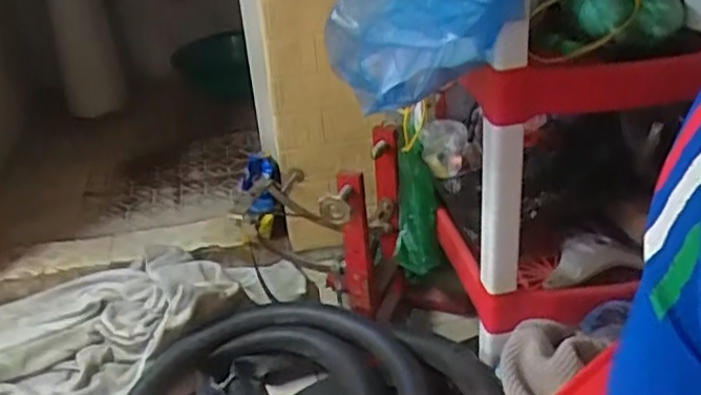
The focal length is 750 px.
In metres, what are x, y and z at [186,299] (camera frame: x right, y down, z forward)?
(-0.272, 0.169, 1.243)

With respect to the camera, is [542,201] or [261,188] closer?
[542,201]

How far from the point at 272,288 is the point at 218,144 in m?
0.559

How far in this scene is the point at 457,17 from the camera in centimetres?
78.6

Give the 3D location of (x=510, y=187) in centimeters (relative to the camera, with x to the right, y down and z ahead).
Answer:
(21.0, -1.3, 98.5)

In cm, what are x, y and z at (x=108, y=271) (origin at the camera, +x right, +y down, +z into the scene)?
(-48.0, 14.7, 149.0)

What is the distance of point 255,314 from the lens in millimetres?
1253

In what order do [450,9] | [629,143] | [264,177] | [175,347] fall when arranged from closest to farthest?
[450,9], [629,143], [175,347], [264,177]

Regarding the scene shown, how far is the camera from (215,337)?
49.42 inches

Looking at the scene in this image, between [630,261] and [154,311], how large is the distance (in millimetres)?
843

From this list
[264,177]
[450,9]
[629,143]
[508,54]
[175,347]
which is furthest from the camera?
[264,177]

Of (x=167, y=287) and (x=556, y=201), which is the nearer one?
(x=556, y=201)

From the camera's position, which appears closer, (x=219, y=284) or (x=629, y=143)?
(x=629, y=143)

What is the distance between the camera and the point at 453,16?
0.789 metres

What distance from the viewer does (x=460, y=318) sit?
1.392 meters

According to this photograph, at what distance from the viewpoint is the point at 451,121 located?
121.0 centimetres

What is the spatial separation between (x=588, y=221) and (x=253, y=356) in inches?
22.70

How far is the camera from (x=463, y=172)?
3.875ft

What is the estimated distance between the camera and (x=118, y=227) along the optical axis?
161.6 centimetres

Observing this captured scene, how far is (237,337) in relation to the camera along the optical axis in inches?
49.17

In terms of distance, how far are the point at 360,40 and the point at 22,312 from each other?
976mm

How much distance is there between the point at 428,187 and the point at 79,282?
2.398 feet
